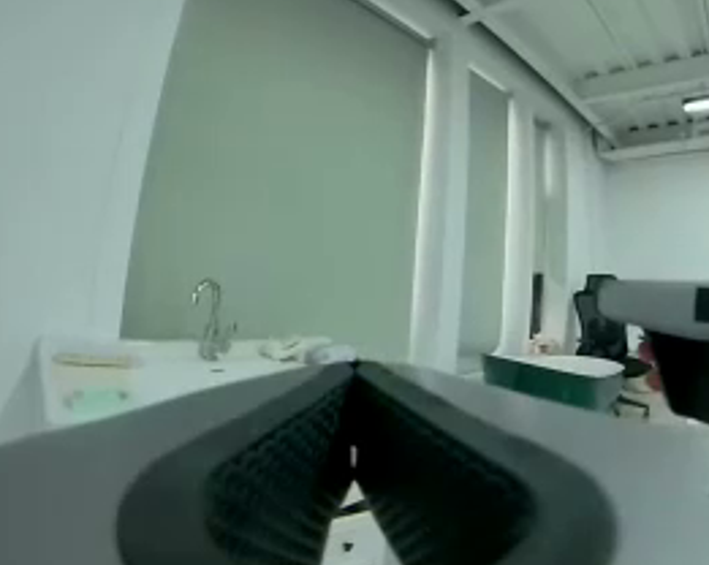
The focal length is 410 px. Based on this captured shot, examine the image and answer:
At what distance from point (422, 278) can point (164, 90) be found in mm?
1629

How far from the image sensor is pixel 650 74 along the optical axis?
2.71 m

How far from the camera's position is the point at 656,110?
3460mm

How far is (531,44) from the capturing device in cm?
245.2

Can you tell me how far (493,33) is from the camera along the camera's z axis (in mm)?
2461

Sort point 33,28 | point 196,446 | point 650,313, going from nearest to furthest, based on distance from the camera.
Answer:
point 196,446 → point 650,313 → point 33,28

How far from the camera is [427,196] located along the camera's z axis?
2287 mm

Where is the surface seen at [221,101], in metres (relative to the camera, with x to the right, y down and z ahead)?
(-0.525, -0.680, 1.434)

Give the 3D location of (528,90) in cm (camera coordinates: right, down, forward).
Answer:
(141.1, -146.5, 286.6)

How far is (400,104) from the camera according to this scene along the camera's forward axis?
2125 millimetres

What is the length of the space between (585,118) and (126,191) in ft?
14.20

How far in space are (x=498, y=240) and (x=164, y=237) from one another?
2.28 meters

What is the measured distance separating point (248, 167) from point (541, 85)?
9.153 feet

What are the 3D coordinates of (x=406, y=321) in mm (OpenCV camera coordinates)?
(284, 223, 2329)

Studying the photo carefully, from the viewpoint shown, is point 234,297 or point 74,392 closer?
point 74,392

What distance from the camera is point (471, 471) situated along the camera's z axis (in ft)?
0.25

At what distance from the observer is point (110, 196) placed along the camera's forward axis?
1.08 metres

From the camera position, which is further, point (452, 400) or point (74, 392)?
point (74, 392)

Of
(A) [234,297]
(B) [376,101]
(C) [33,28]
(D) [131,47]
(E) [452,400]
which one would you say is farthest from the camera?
(B) [376,101]

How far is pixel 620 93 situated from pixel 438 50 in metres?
1.95

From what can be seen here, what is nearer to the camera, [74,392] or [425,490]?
[425,490]

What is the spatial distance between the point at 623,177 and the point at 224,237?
14.560ft

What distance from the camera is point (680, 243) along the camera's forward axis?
12.102 ft
